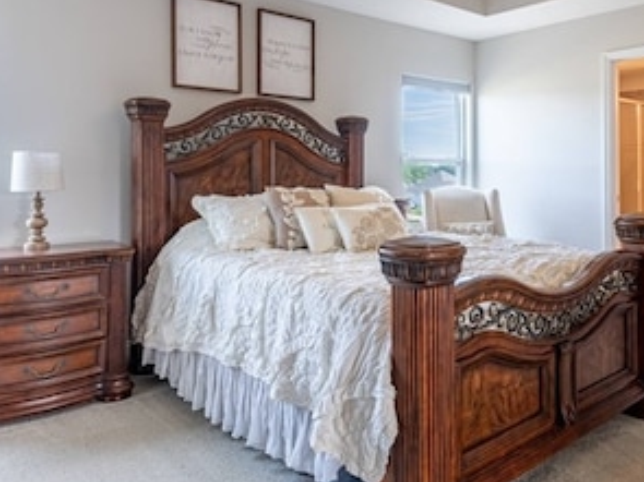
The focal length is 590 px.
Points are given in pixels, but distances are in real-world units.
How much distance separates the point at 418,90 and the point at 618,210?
2075 millimetres

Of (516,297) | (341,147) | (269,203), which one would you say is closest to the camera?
(516,297)

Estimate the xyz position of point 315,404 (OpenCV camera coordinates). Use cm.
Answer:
(0, 56, 219)

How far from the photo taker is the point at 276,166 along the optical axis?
165 inches

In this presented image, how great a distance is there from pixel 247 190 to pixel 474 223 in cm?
187

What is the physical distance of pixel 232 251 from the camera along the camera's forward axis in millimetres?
3268

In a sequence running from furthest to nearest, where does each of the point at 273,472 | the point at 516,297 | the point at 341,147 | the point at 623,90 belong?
1. the point at 623,90
2. the point at 341,147
3. the point at 273,472
4. the point at 516,297

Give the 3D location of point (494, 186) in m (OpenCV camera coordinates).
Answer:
(1.68, -0.54, 5.52)

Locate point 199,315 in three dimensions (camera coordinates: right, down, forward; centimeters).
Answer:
(-57, 34, 310)

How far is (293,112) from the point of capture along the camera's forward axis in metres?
4.25

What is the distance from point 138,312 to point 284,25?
220cm

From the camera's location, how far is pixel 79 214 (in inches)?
146

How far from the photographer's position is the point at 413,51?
5.05m

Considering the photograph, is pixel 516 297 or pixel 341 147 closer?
pixel 516 297

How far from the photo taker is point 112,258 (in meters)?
3.34

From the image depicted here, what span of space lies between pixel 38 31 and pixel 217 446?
242 cm

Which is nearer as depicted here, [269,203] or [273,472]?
[273,472]

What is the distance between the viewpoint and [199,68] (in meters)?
3.99

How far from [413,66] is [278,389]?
3533 millimetres

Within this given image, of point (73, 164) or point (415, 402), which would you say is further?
point (73, 164)

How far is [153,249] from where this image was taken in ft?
12.2

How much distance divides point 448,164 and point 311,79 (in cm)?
177

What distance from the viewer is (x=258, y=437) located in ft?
8.74
